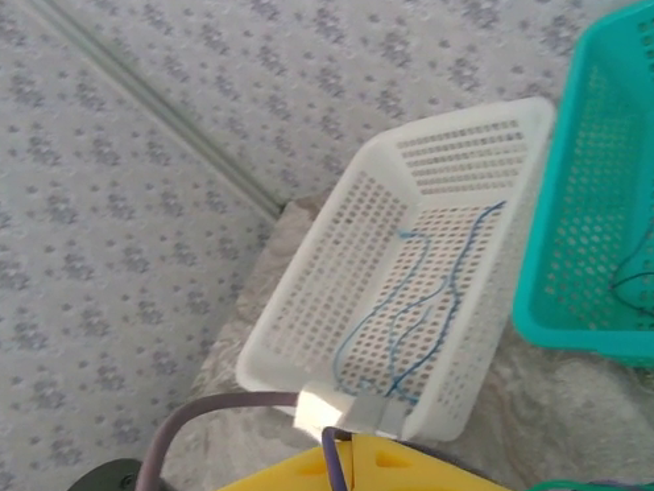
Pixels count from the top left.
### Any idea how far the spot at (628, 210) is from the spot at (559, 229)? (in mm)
roughly 109 mm

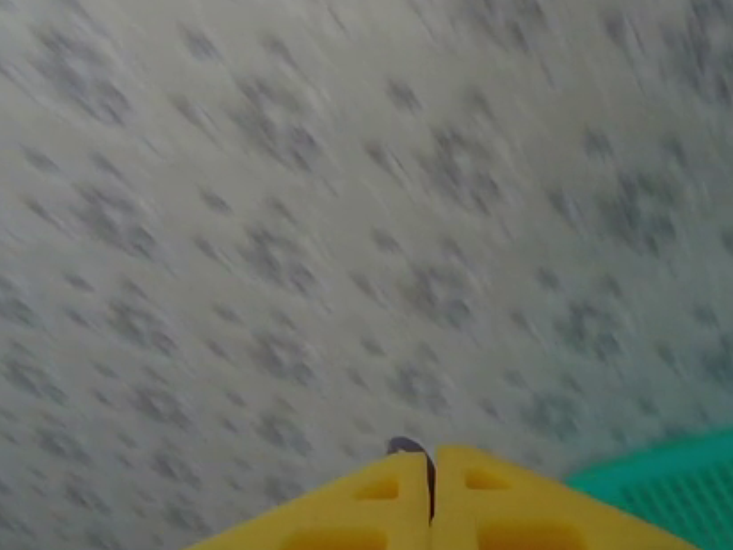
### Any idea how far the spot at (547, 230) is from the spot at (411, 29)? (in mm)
roughly 121 mm

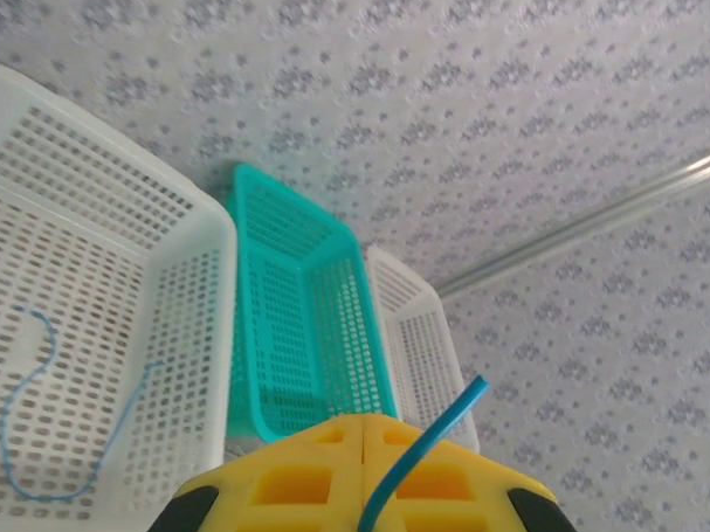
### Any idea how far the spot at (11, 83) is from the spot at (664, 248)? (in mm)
roughly 930 mm

